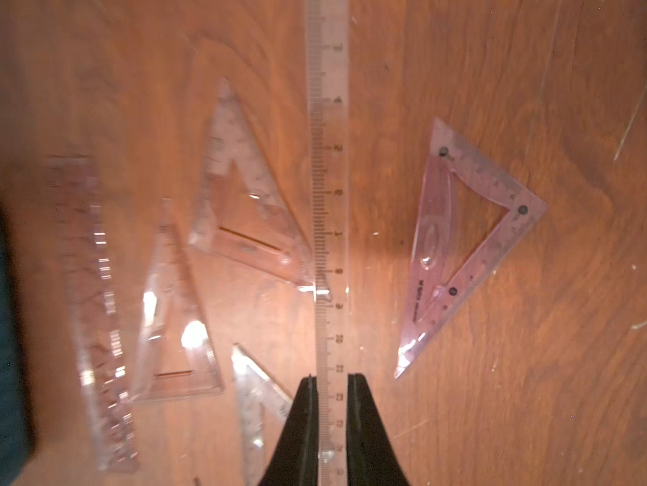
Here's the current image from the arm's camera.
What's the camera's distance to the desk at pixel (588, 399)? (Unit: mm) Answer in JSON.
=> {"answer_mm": 138}
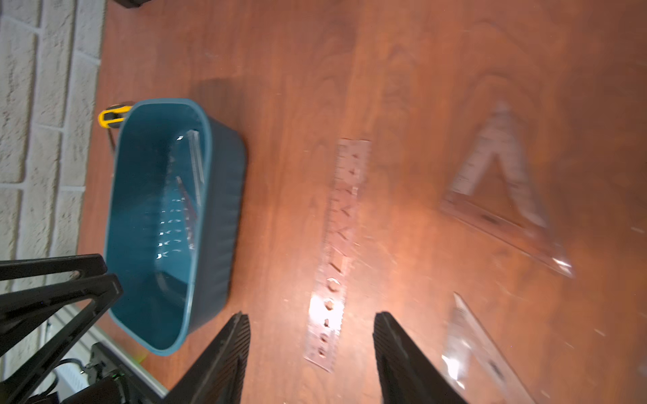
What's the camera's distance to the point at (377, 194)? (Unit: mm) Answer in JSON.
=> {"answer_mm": 204}
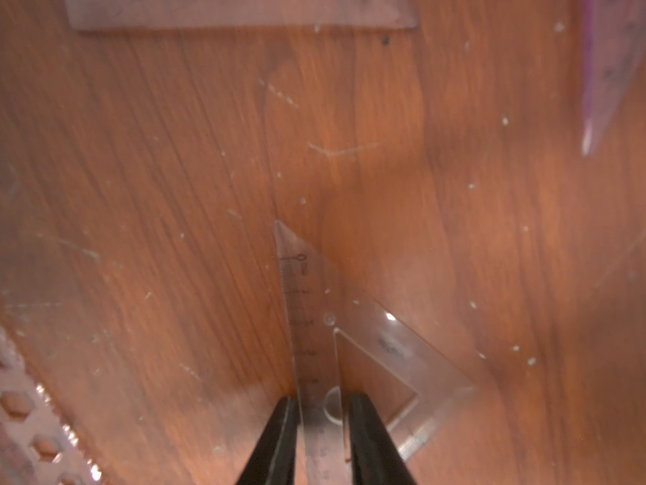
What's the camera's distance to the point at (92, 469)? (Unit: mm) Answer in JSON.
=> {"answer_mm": 105}
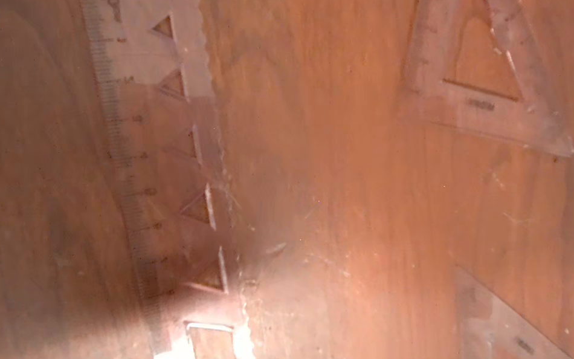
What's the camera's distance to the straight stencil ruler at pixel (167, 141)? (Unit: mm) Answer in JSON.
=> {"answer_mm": 123}
